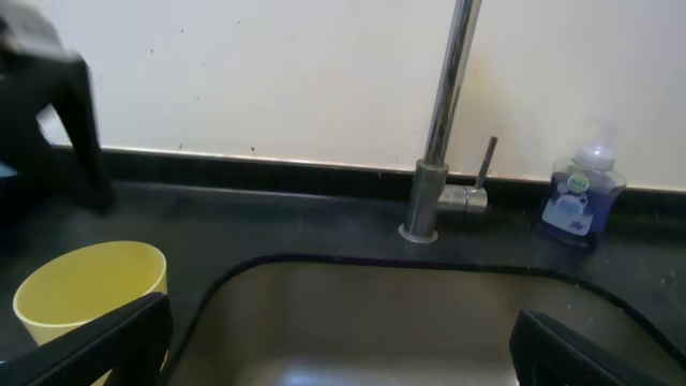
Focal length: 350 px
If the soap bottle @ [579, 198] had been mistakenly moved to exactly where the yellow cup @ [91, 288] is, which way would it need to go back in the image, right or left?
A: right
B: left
A

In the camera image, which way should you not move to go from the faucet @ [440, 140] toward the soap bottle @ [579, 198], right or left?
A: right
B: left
B

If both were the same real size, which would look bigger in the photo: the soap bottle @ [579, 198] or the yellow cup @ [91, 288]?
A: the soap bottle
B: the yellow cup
B

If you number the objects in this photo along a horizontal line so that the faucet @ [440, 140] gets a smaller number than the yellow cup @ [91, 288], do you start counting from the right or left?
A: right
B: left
A

